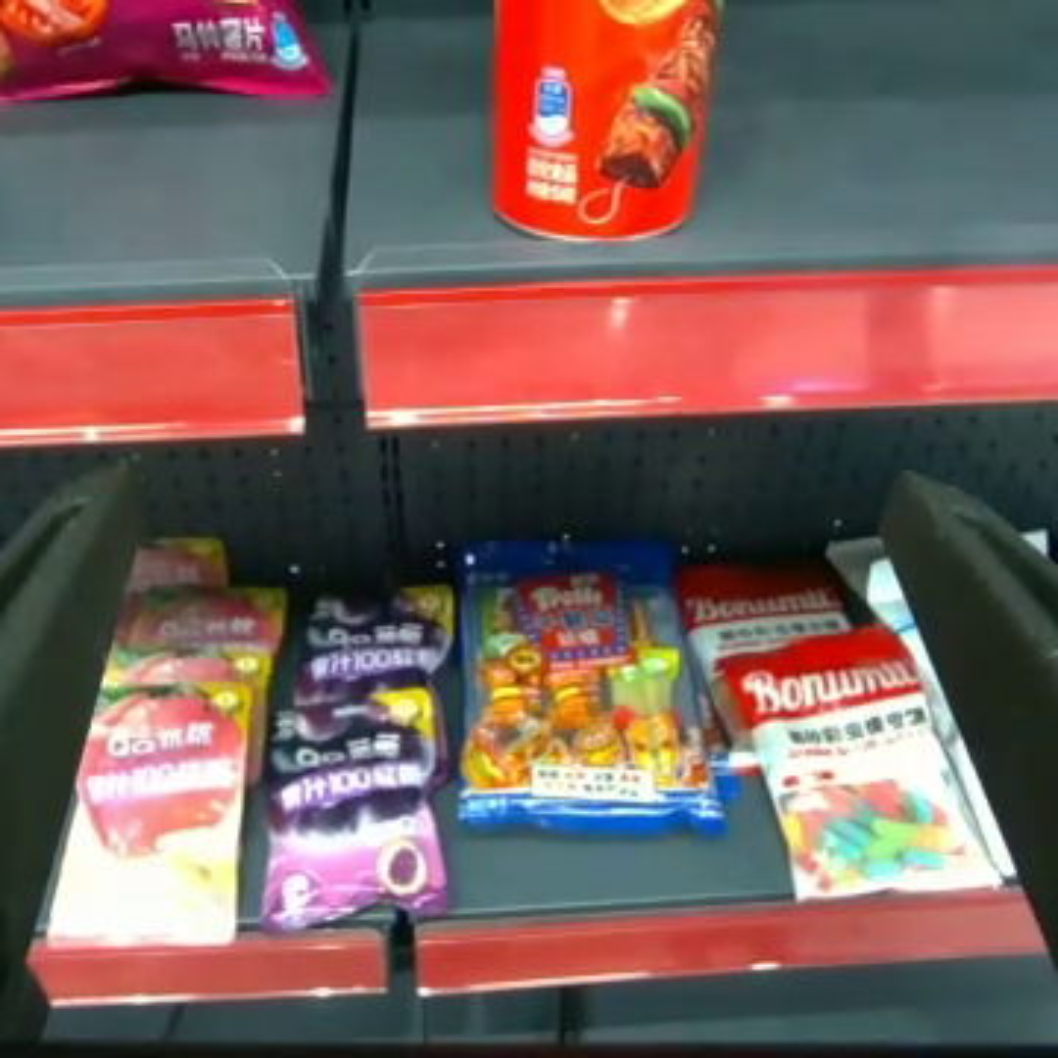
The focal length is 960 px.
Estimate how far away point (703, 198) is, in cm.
31.0
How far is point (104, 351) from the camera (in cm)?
28.0
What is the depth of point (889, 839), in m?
0.581
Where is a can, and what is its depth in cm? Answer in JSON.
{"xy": [601, 60], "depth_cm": 26.1}
